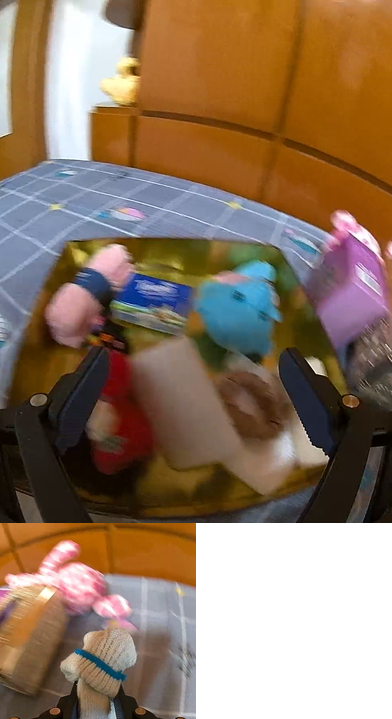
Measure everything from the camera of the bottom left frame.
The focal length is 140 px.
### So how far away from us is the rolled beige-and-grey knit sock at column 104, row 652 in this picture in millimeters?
101 mm

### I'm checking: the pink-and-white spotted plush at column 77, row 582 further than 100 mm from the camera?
Yes

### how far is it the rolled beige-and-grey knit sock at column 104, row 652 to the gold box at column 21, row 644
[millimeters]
106 mm

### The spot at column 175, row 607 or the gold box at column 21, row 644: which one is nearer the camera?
The gold box at column 21, row 644

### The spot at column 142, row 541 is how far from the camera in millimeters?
366 mm

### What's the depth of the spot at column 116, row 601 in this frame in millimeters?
260 mm

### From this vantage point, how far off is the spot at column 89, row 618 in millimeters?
292 mm

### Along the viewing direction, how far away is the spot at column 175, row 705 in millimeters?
161 mm

